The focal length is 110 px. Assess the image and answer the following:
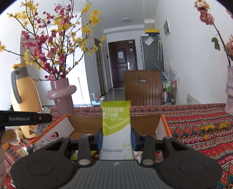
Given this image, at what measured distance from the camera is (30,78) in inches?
13.31

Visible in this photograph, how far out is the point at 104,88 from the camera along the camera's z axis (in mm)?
3822

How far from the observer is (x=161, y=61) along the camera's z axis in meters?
2.606

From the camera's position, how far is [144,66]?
2790 millimetres

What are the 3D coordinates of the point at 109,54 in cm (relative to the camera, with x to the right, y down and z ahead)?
(-31.5, -223.9, 439.1)

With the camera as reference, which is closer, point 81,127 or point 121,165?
point 121,165

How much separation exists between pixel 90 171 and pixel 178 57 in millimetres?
1903

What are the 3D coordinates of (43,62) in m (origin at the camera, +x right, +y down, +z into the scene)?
(-0.283, -0.166, 0.326)

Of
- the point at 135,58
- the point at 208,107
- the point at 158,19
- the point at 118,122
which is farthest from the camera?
the point at 135,58

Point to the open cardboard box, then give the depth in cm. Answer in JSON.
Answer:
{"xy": [145, 123], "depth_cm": 31.3}

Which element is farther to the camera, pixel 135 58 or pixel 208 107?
pixel 135 58

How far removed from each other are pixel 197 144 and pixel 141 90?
88.1 centimetres

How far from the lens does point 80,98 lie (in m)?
2.950

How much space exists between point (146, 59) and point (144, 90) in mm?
2037

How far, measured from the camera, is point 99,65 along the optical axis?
11.841 feet

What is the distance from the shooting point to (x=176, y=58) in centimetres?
154.0

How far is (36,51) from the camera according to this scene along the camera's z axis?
28.7cm

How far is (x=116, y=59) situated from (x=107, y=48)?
0.632 meters
